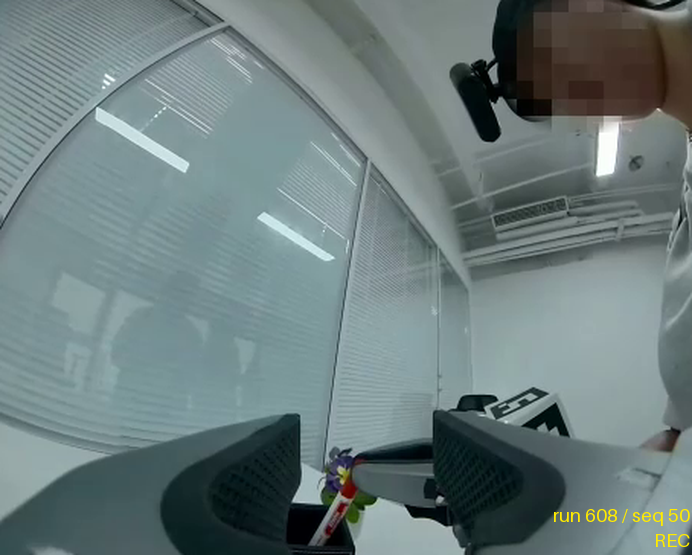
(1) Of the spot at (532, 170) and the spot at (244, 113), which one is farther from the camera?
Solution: The spot at (532, 170)
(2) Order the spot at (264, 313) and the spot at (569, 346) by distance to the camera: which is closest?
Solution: The spot at (264, 313)
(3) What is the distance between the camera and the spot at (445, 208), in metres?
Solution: Around 2.55 m
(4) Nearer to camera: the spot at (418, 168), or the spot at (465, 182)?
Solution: The spot at (418, 168)
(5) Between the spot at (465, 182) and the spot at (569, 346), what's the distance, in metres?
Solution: Around 2.32 m
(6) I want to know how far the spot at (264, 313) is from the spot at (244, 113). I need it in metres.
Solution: Around 0.76 m
